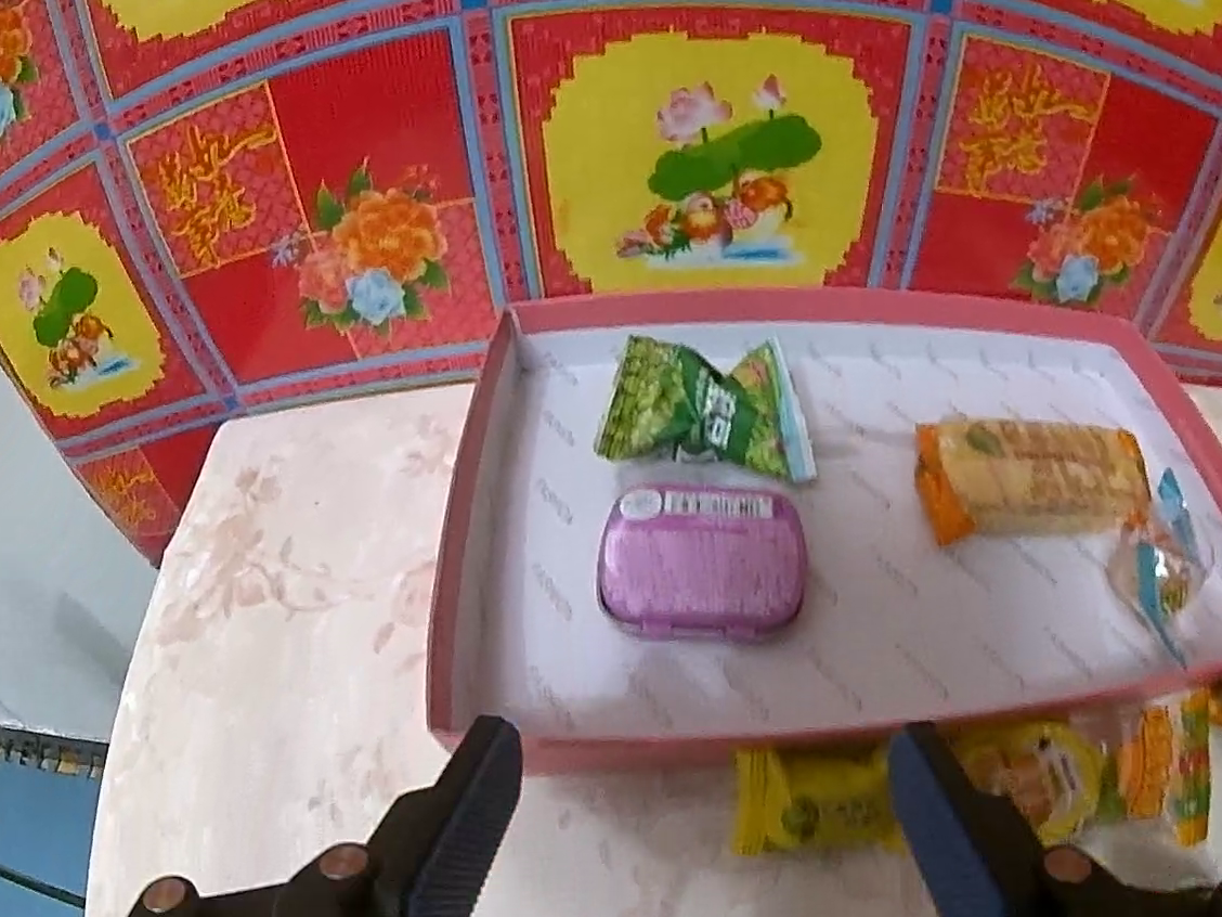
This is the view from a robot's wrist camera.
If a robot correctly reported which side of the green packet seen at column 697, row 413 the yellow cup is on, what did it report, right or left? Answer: right
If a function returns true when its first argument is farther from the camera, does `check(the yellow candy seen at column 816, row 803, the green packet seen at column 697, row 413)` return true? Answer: no
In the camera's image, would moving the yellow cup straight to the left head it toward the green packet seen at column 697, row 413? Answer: yes
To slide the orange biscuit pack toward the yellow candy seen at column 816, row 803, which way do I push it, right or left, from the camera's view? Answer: left
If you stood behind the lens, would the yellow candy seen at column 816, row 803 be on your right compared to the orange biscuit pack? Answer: no
